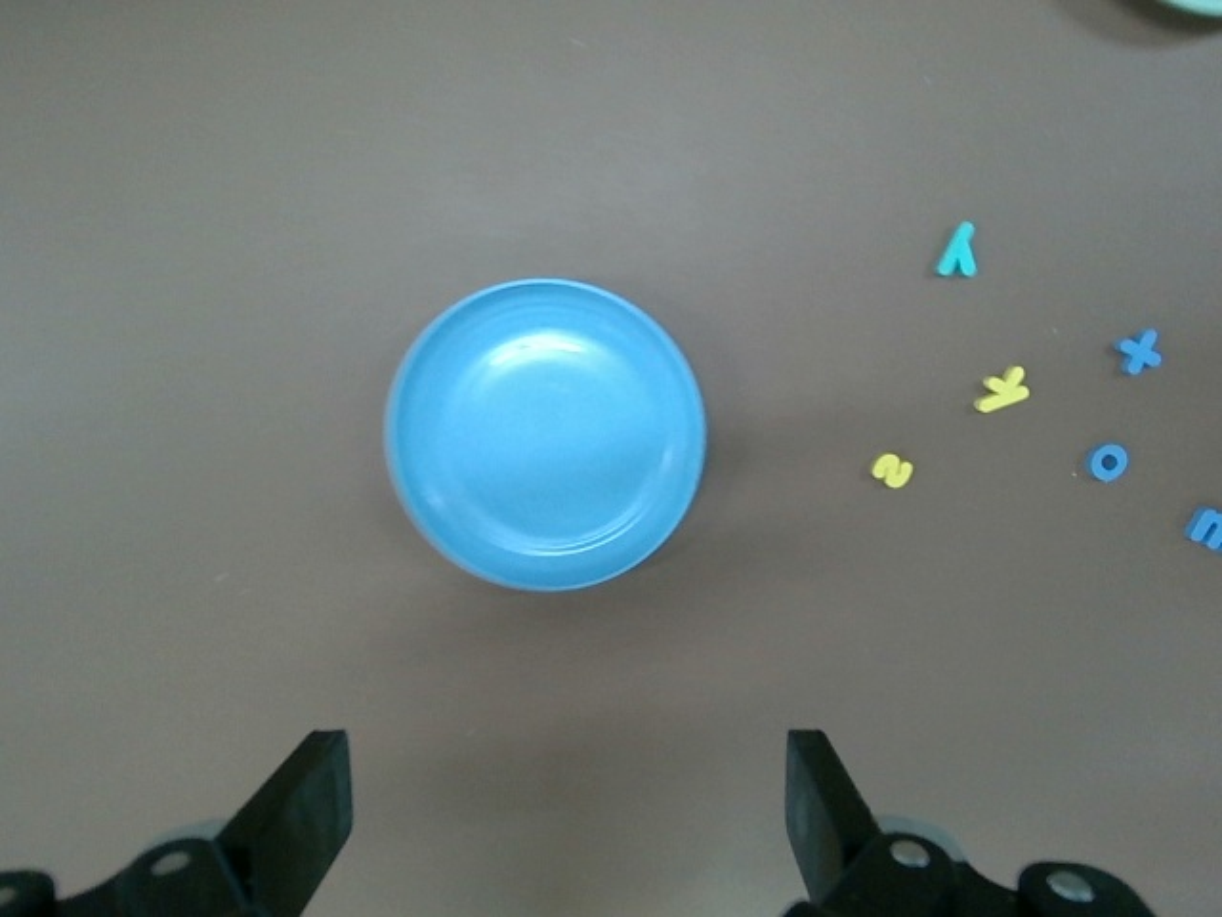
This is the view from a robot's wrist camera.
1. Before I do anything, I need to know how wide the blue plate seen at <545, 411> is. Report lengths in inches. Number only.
7.8
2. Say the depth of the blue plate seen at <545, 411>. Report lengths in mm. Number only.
477
